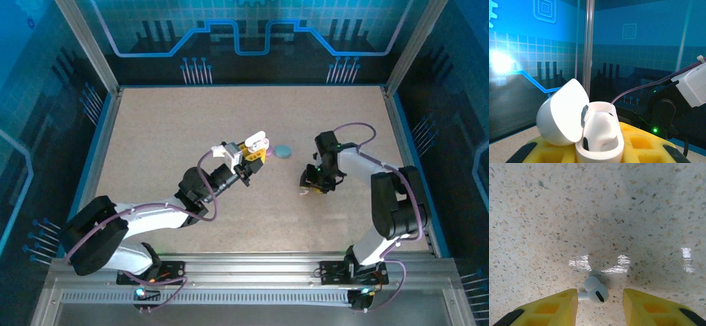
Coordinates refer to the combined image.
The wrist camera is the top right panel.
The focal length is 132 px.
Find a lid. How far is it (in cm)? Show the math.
Position in the image: (561, 116)
Endpoints: (550, 97), (582, 135)
Size in pixels = sqrt((582 - 550)^2 + (135 - 97)^2) = 50 px
Actual size ≈ 2.6 cm
Depth = focal length * actual size / size in pixels = 132 * 2.6 / 50 = 6.9 cm
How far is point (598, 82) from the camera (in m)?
0.826
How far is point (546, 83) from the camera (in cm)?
65.8
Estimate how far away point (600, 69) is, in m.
0.805
